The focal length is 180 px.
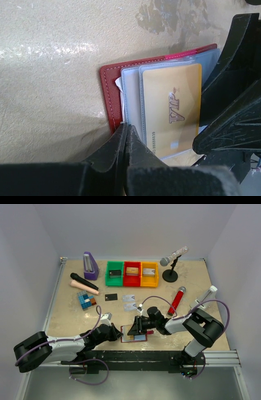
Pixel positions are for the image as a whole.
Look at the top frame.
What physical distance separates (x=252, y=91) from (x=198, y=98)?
4.4 cm

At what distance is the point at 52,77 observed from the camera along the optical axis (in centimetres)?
11.5

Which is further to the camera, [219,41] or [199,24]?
[219,41]

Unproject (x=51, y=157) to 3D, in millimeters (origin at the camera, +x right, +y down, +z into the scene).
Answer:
(-52, 39, 118)

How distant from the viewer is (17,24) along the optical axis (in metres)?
0.101

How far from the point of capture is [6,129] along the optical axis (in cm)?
10.1

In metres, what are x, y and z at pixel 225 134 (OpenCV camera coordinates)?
(0.072, 0.028, 0.130)

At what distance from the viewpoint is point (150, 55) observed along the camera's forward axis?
0.168 metres

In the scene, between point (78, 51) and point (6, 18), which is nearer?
point (6, 18)

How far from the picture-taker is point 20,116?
0.345 ft

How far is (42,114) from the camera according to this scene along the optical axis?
112 mm

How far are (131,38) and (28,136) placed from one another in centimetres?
10.6

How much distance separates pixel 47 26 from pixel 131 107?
81 millimetres

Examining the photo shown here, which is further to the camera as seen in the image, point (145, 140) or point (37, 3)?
point (145, 140)

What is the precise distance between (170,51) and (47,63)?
123 mm

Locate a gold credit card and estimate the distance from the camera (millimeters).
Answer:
(173, 106), 154 millimeters

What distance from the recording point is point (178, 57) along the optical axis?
0.159 meters

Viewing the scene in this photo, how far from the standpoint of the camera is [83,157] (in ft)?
0.434
